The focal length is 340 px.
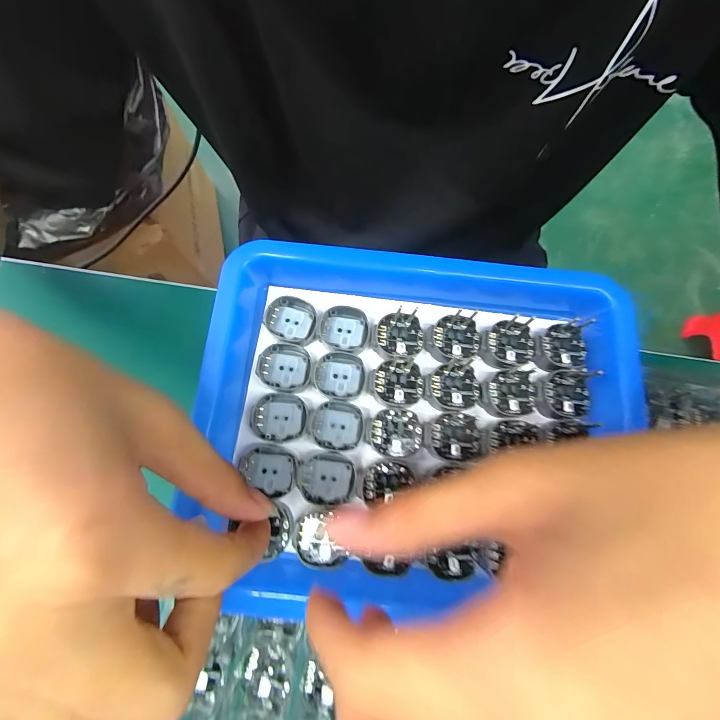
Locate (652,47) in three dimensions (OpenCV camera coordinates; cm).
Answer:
(13.4, -14.3, 15.7)

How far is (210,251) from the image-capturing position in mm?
906

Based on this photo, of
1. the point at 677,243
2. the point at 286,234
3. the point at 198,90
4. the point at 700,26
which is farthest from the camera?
the point at 677,243

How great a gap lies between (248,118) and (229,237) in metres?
0.893

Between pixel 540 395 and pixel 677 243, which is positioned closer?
pixel 540 395

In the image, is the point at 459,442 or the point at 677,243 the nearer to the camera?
the point at 459,442

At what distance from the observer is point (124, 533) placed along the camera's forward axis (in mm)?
80

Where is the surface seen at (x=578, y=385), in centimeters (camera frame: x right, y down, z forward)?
(11.4, 1.4, 18.0)

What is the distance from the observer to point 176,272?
77.7 centimetres

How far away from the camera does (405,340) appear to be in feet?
0.608

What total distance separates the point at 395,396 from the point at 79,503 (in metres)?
0.130

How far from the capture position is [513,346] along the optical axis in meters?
0.185

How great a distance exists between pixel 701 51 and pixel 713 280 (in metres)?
1.043

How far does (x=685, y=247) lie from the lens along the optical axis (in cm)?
95.4

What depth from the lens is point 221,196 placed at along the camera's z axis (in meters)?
1.001

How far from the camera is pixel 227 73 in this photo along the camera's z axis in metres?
0.175

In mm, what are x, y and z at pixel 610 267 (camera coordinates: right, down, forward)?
(745, -274, 1019)

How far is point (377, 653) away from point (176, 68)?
0.868 feet

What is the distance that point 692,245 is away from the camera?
0.948m

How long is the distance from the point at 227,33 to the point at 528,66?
14.8cm

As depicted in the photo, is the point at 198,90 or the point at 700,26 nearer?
the point at 700,26

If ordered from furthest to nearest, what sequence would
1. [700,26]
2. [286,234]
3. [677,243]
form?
[677,243], [286,234], [700,26]

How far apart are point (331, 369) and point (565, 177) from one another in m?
0.200
